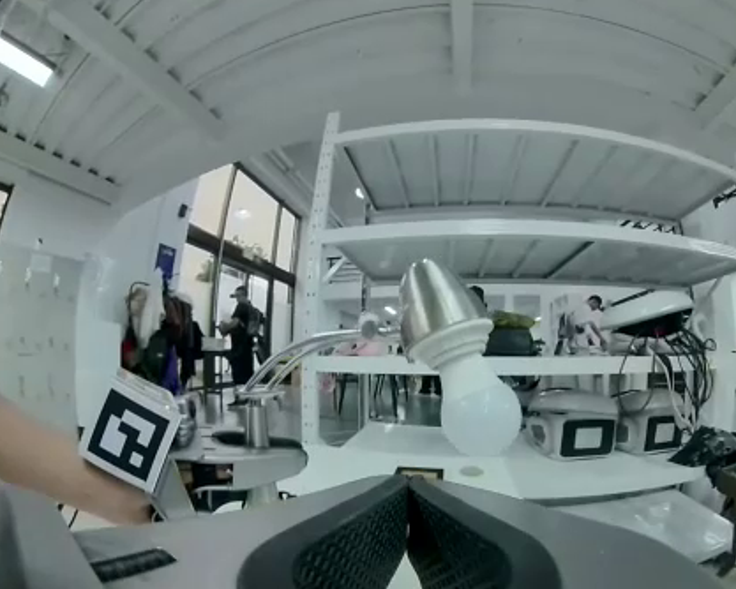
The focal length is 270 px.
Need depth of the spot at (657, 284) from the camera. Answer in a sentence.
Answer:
Its depth is about 0.964 m.
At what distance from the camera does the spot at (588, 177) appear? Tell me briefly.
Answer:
Close to 0.937 m.
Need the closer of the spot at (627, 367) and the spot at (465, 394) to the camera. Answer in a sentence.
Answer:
The spot at (465, 394) is closer.
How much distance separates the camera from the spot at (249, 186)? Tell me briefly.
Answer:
Around 5.315 m.
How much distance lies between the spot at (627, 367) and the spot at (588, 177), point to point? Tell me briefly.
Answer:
About 0.895 m.
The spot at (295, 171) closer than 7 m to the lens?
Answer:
yes
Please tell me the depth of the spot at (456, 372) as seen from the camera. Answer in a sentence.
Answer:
The spot at (456, 372) sits about 0.136 m away.
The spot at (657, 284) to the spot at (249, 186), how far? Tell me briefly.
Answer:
Just about 6.260 m.
